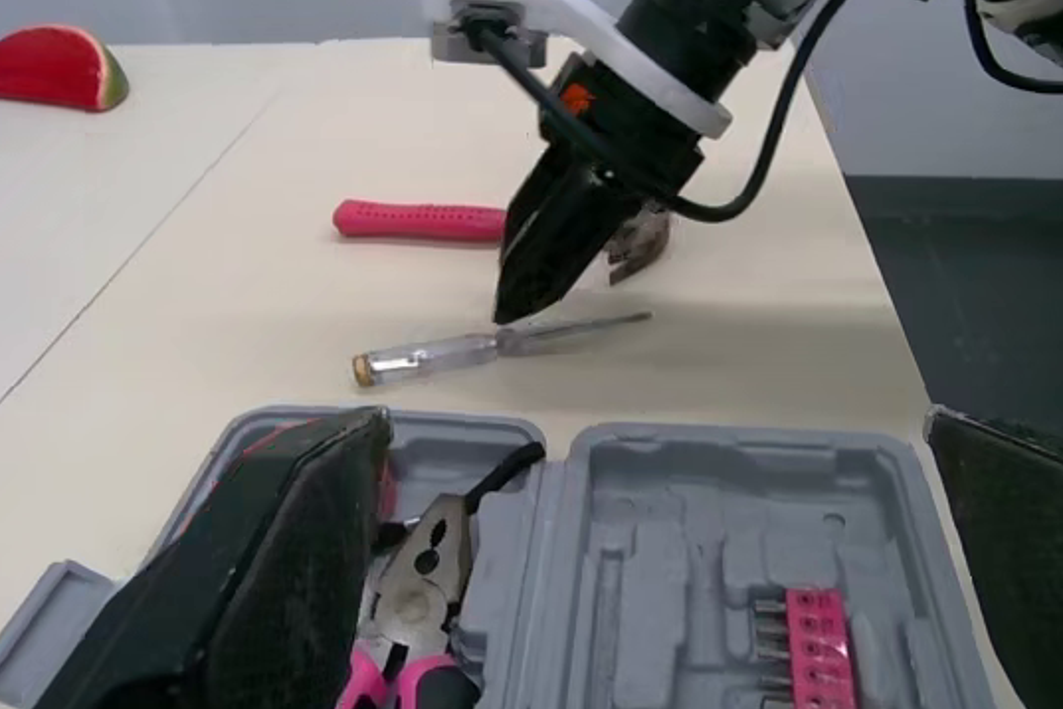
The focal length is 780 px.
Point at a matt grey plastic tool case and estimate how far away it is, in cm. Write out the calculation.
Position in the image: (624, 561)
Edge pixels: (460, 626), (968, 626)
Apparent size = 968 - 460 = 508 px
Real size: about 14.0 cm
Depth = focal length * real size / apparent size = 780 * 14.0 / 508 = 21.5 cm
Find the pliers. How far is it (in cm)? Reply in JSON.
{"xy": [414, 593], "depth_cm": 22.8}
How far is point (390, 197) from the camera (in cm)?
45.1
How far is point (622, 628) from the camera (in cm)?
21.8
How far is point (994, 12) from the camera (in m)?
0.269
